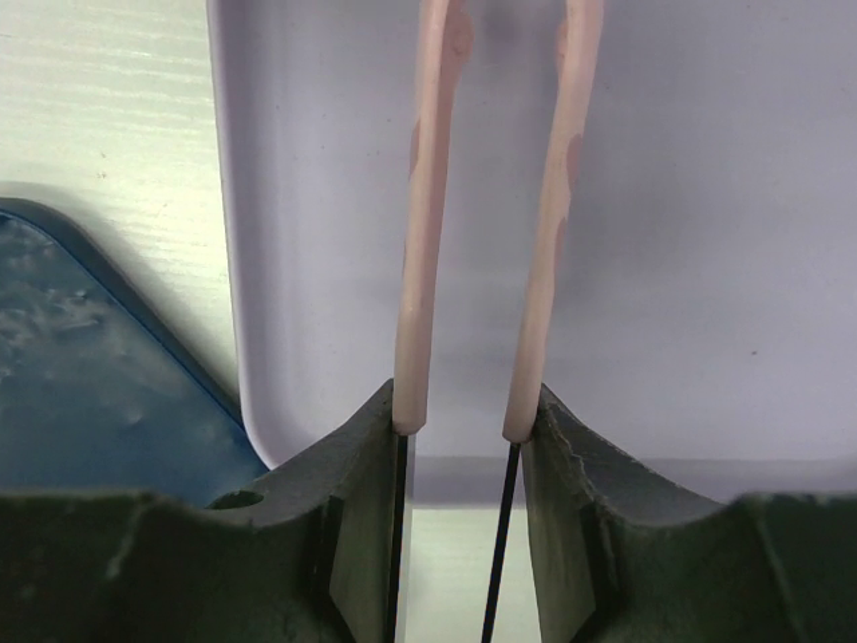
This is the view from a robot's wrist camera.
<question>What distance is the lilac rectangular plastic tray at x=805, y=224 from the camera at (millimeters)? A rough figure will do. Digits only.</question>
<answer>164</answer>
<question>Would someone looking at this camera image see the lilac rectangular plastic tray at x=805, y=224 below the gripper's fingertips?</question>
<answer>no</answer>
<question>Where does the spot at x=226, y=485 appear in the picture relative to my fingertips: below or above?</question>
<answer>below</answer>
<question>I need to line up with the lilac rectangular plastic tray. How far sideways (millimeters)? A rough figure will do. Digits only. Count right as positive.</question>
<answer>+97</answer>
